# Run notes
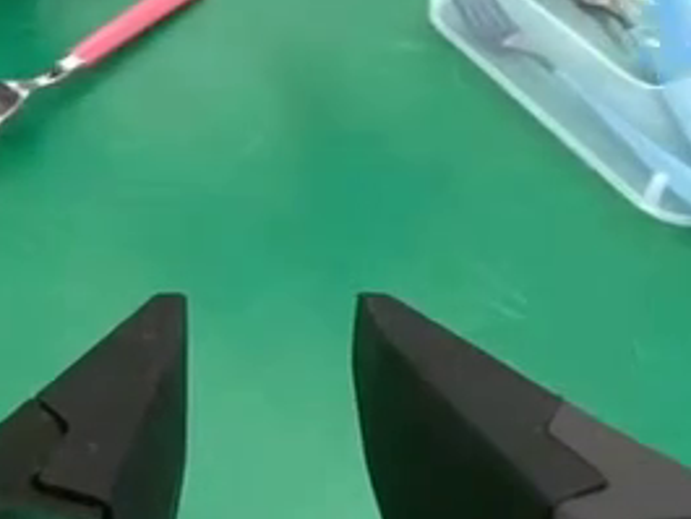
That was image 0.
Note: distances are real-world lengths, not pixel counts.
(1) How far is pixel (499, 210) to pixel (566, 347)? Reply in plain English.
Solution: Pixel (499, 210) and pixel (566, 347) are 68 millimetres apart.
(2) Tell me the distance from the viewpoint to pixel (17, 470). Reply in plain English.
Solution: Relative to the camera, pixel (17, 470) sits at a depth of 61 millimetres.
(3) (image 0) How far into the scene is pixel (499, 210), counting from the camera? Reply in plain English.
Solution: Pixel (499, 210) lies at roughly 371 millimetres from the camera.
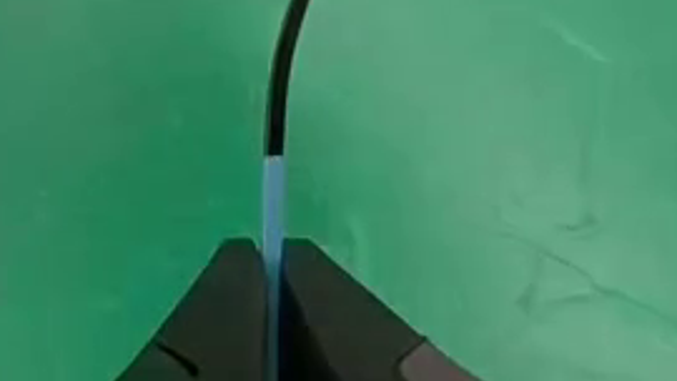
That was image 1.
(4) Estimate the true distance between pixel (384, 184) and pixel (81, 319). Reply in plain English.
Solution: The vector from pixel (384, 184) to pixel (81, 319) has a length of 76 millimetres.
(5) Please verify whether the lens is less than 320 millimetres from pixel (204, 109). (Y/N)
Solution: Y
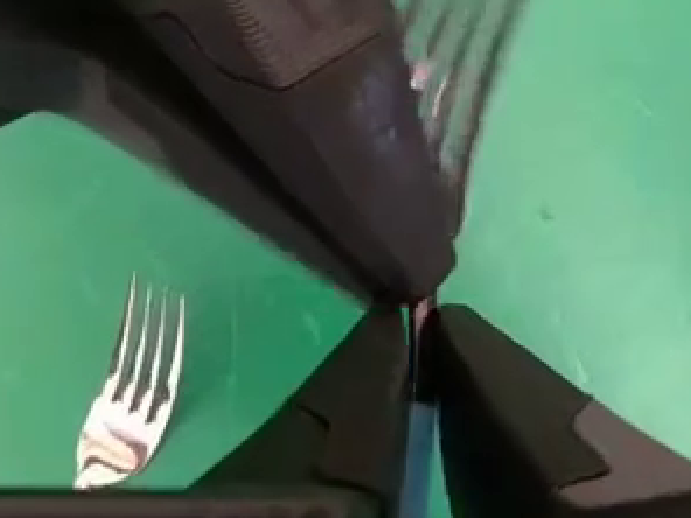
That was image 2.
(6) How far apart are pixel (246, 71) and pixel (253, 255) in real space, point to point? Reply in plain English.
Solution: A string stretched from pixel (246, 71) to pixel (253, 255) would measure 164 millimetres.
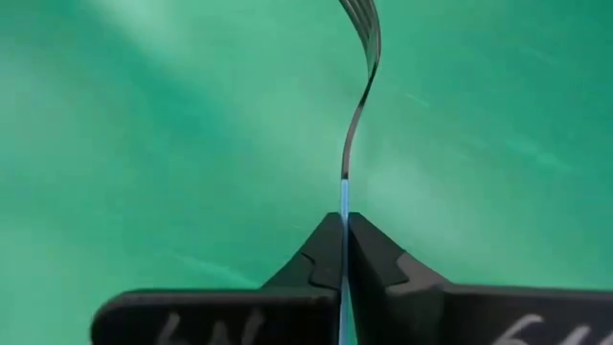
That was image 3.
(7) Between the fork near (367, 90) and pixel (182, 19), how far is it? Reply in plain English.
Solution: From pixel (182, 19) to the fork near (367, 90) it is 128 millimetres.
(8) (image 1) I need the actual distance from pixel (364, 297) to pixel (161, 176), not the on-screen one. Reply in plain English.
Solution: In the real scene, pixel (364, 297) and pixel (161, 176) are separated by 114 millimetres, point to point.
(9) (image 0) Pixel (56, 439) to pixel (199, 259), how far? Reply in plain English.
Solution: The distance separating pixel (56, 439) and pixel (199, 259) is roughly 284 millimetres.
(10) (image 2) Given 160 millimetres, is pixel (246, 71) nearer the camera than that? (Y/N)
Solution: Y
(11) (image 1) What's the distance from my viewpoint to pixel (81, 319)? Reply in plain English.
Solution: The scene depth at pixel (81, 319) is 183 millimetres.
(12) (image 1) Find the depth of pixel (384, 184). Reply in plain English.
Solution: The distance between the lens and pixel (384, 184) is 189 millimetres.
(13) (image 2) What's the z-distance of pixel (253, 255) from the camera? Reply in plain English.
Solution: The camera sees pixel (253, 255) at a depth of 256 millimetres.
